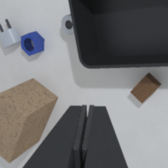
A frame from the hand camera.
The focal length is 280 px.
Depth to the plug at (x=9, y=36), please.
I'd estimate 17.9 inches.
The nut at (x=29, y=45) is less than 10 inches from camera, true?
no
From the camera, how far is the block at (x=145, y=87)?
Close to 14.4 inches.
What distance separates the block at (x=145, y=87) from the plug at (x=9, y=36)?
Around 9.0 inches, point to point.
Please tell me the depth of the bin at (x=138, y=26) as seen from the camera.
Roughly 14.0 inches.
